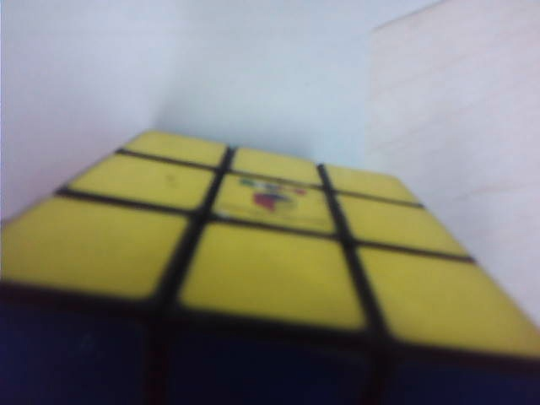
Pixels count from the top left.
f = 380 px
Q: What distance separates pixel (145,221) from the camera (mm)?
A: 52 mm
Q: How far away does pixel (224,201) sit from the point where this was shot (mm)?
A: 64 mm
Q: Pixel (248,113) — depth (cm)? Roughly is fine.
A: 9 cm
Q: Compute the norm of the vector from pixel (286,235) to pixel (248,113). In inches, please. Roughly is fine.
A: 2 in
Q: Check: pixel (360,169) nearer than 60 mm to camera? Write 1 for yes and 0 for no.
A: 0
